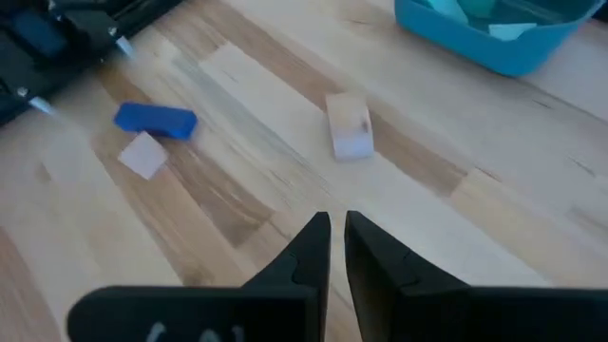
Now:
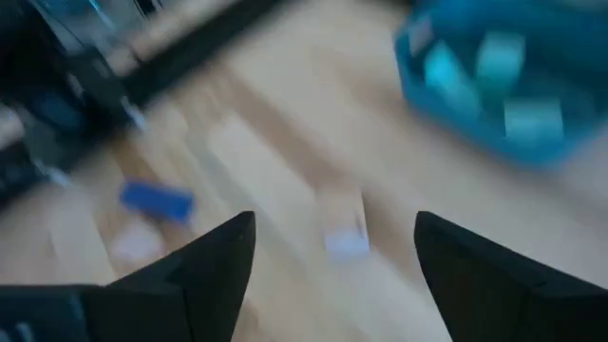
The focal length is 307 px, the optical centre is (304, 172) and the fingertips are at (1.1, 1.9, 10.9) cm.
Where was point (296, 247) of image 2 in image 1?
[303, 152]
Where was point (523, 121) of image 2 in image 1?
[505, 30]
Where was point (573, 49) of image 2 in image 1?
out of view
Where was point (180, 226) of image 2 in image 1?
[184, 142]
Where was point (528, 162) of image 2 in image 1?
[512, 68]
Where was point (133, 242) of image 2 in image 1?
[138, 158]
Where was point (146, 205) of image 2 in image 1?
[145, 123]
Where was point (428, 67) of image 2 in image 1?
out of view
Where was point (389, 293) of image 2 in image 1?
[395, 185]
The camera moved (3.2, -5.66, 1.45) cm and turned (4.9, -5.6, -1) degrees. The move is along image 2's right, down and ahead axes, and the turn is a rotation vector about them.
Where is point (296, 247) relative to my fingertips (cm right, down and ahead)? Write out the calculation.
Match in image 1: (303, 152)
Lens distortion: small
With the camera's turn undone = (303, 152) rotated by (-4.9, 5.6, 1) degrees = (333, 179)
Parallax in y = 179 - 247 = -68 px
Pixels from centre = 179 - 172 = 7 px
Depth = (focal length * move down - pixels from centre * move ahead) / parallax = (307 * (-5.66) - 7 * 1.45) / (-68) = (-1737.62 - 10.15) / (-68) = -1747.77 / (-68) = 25.7 cm
Right of the camera = (x - centre x) * depth / focal length = (296 - 304) * 25.7 / 307 = -0.7 cm
Down from the camera = (y - centre y) * depth / focal length = (247 - 172) * 25.7 / 307 = 6.3 cm
Offset = (right, down, depth) - fingertips = (-0.7, 6.3, 25.7) - (1.1, 1.9, 10.9) = (-1.8, 4.4, 14.8) cm
Between the fingers? no
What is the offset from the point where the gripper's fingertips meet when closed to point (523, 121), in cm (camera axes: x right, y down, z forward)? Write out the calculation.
Match in image 1: (505, 30)
Lens distortion: small
With the camera's turn undone = (505, 30) rotated by (-4.9, 5.6, 1) degrees = (545, 56)
Parallax in y = 56 - 121 = -65 px
Pixels from centre = 56 - 172 = -116 px
Depth = (focal length * move down - pixels from centre * move ahead) / parallax = (307 * (-5.66) - (-116) * 1.45) / (-65) = (-1737.62 - (-168.2)) / (-65) = -1569.42 / (-65) = 24.1 cm
Right of the camera ~ 17.4 cm
Down from the camera ~ -4.1 cm
Offset = (right, down, depth) - fingertips = (17.4, -4.1, 24.1) - (1.1, 1.9, 10.9) = (16.3, -6.0, 13.2) cm
Between the fingers? no
